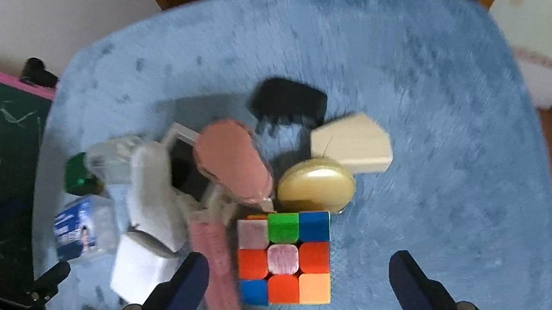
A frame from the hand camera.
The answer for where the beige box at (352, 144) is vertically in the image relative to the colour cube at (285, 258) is up.
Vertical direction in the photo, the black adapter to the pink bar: down.
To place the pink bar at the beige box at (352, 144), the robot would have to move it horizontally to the right in the image.
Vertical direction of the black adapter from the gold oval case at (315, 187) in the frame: up
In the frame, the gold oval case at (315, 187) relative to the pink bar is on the right.
